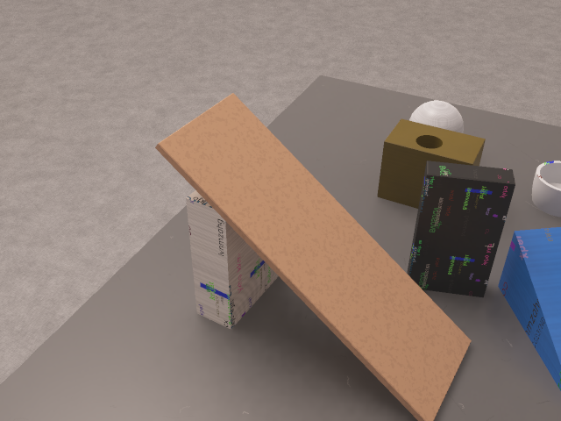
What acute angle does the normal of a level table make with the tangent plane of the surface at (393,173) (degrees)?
0 deg

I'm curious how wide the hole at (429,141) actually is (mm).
24 mm

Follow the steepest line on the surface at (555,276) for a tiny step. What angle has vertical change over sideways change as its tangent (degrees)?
23 deg

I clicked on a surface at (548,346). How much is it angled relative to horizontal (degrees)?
90 deg

